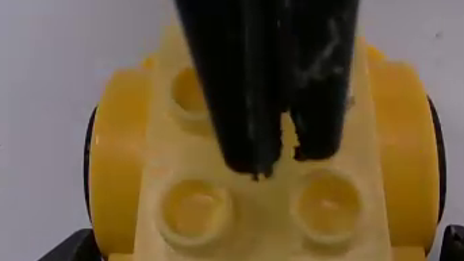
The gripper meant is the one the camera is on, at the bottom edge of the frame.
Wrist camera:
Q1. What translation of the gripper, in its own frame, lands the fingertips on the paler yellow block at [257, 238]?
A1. Estimate: 2 millimetres left, 23 millimetres up and 19 millimetres back.

